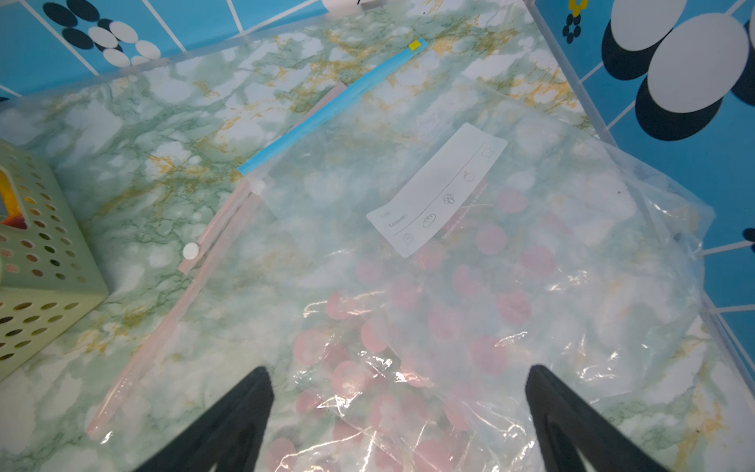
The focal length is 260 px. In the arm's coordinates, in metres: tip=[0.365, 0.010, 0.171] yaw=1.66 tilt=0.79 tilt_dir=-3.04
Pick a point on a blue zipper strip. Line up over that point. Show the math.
Blue zipper strip: pixel (328, 109)
Spot straight below the gripper: (395, 347)
Offset right in the picture ~ -0.080 m
Offset up in the picture ~ 0.246 m
Picture right, in the arm's axes = (cos(yaw), sin(yaw)) = (cos(1.66), sin(1.66)) = (-0.089, 0.996)
Picture up, in the arm's axes = (-sin(yaw), cos(yaw)) = (-0.996, -0.089)
Move = offset right * picture right + offset up * picture up = -0.080 * (-0.089, 0.996) + 0.246 * (-0.996, -0.089) = (-0.238, -0.102) m
Goal = tip + move = (0.365, 0.010) + (-0.238, -0.102) = (0.127, -0.092) m
Distance to move = sqrt((-0.238)**2 + (-0.102)**2) = 0.259 m
Lined up before moving (within 0.02 m)? 0.259 >= 0.02, so no
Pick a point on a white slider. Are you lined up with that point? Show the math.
White slider: pixel (190, 251)
Spot straight below the gripper: (395, 347)
Offset right in the picture ~ -0.210 m
Offset up in the picture ~ 0.085 m
Picture right, in the arm's axes = (cos(yaw), sin(yaw)) = (cos(1.66), sin(1.66)) = (-0.089, 0.996)
Picture up, in the arm's axes = (-sin(yaw), cos(yaw)) = (-0.996, -0.089)
Move = offset right * picture right + offset up * picture up = -0.210 * (-0.089, 0.996) + 0.085 * (-0.996, -0.089) = (-0.066, -0.217) m
Goal = tip + move = (0.365, 0.010) + (-0.066, -0.217) = (0.299, -0.207) m
Distance to move = sqrt((-0.066)**2 + (-0.217)**2) = 0.227 m
Lined up (within 0.02 m)? 0.227 >= 0.02, so no
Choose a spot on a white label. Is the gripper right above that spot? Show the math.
White label: pixel (437, 188)
Spot straight below the gripper: (395, 347)
Offset right in the picture ~ 0.046 m
Offset up in the picture ~ 0.151 m
Picture right, in the arm's axes = (cos(yaw), sin(yaw)) = (cos(1.66), sin(1.66)) = (-0.089, 0.996)
Picture up, in the arm's axes = (-sin(yaw), cos(yaw)) = (-0.996, -0.089)
Move = offset right * picture right + offset up * picture up = 0.046 * (-0.089, 0.996) + 0.151 * (-0.996, -0.089) = (-0.154, 0.032) m
Goal = tip + move = (0.365, 0.010) + (-0.154, 0.032) = (0.211, 0.042) m
Distance to move = sqrt((-0.154)**2 + 0.032**2) = 0.157 m
Lined up (within 0.02 m)? 0.157 >= 0.02, so no
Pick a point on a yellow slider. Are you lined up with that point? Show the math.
Yellow slider: pixel (414, 44)
Spot straight below the gripper: (395, 347)
Offset right in the picture ~ 0.024 m
Offset up in the picture ~ 0.340 m
Picture right, in the arm's axes = (cos(yaw), sin(yaw)) = (cos(1.66), sin(1.66)) = (-0.089, 0.996)
Picture up, in the arm's axes = (-sin(yaw), cos(yaw)) = (-0.996, -0.089)
Move = offset right * picture right + offset up * picture up = 0.024 * (-0.089, 0.996) + 0.340 * (-0.996, -0.089) = (-0.341, -0.006) m
Goal = tip + move = (0.365, 0.010) + (-0.341, -0.006) = (0.024, 0.004) m
Distance to move = sqrt((-0.341)**2 + (-0.006)**2) = 0.341 m
Lined up (within 0.02 m)? 0.341 >= 0.02, so no
